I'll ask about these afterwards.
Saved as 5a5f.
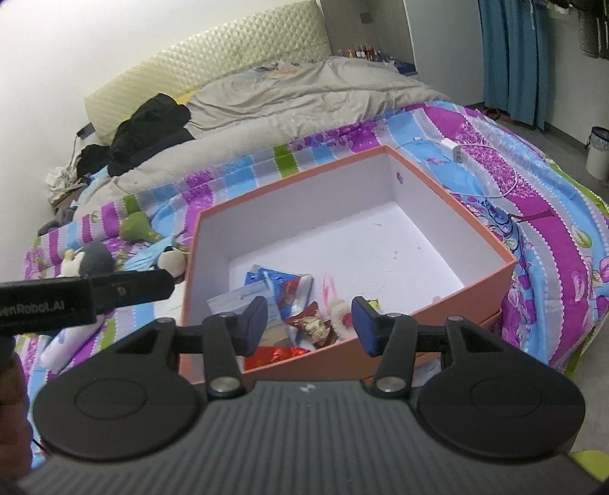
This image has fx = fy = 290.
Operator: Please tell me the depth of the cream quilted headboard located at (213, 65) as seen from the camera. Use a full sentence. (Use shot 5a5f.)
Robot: The distance between the camera and the cream quilted headboard located at (213, 65) comes out to 162.3 cm.
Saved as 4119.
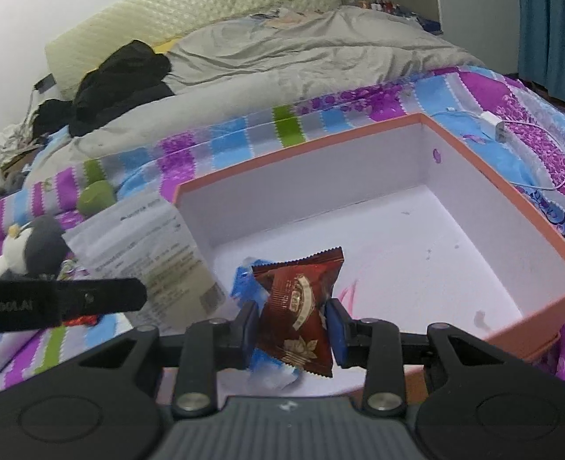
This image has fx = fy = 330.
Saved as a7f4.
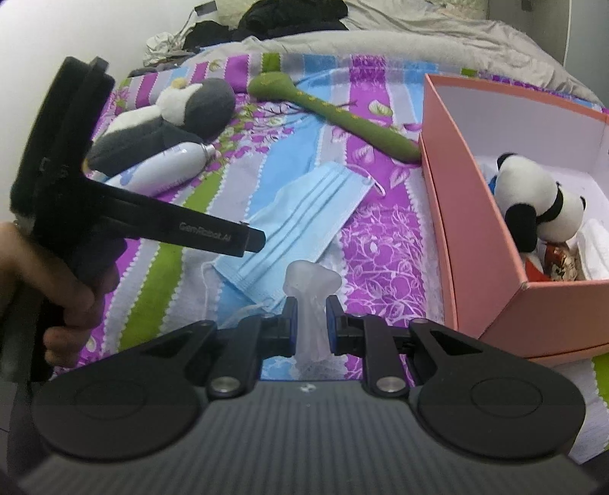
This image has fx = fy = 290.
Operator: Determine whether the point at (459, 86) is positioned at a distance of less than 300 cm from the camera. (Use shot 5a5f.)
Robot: Yes
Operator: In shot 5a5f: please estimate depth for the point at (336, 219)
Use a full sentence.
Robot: The point at (336, 219) lies at roughly 51.8 cm from the camera.
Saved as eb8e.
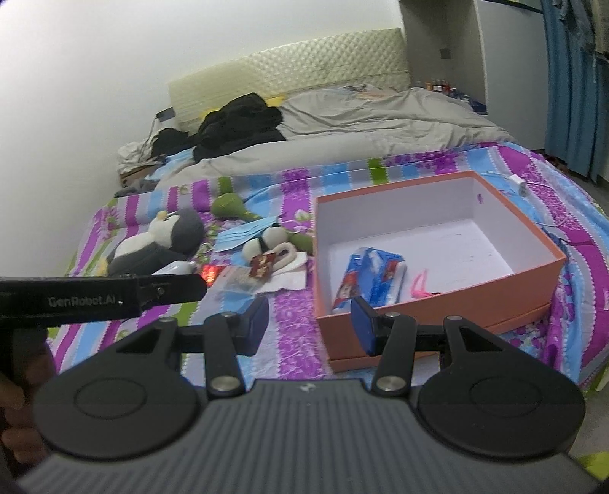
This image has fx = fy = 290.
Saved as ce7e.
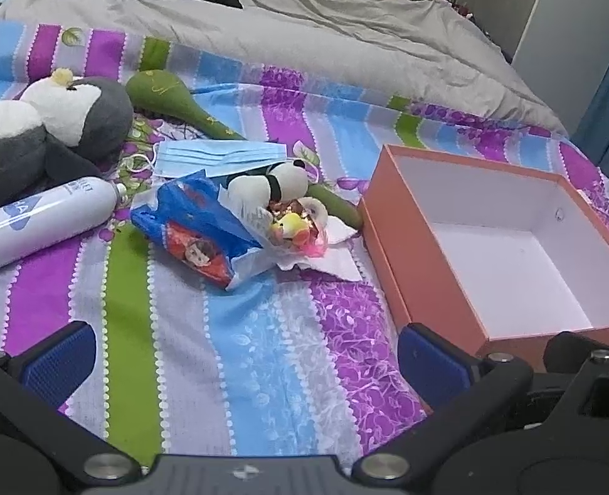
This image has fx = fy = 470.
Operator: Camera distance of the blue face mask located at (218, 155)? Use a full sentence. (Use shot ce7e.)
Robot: The estimated depth of the blue face mask located at (218, 155) from the camera is 63.8 cm.
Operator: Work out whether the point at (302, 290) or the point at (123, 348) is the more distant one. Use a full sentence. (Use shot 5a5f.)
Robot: Of the point at (302, 290) and the point at (123, 348), the one sitting further away is the point at (302, 290).
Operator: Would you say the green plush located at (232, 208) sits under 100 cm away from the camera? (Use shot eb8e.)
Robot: Yes
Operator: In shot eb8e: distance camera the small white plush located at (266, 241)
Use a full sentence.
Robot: Looking through the camera, the small white plush located at (266, 241) is about 59.9 cm away.
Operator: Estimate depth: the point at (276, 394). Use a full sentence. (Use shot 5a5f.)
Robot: The distance from the camera to the point at (276, 394) is 5.8 cm.
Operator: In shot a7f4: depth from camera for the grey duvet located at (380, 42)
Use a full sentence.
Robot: The camera sees the grey duvet located at (380, 42) at a depth of 55.4 cm.
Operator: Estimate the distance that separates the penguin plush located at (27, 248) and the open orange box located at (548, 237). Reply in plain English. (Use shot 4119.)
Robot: Straight-line distance, the penguin plush located at (27, 248) to the open orange box located at (548, 237): 76.4 cm.
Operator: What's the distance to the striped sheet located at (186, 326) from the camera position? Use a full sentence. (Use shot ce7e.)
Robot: The striped sheet located at (186, 326) has a depth from the camera of 45.0 cm.
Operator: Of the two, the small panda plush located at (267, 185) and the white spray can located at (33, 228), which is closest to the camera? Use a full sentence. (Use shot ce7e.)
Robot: Between the small panda plush located at (267, 185) and the white spray can located at (33, 228), the one closer to the camera is the white spray can.
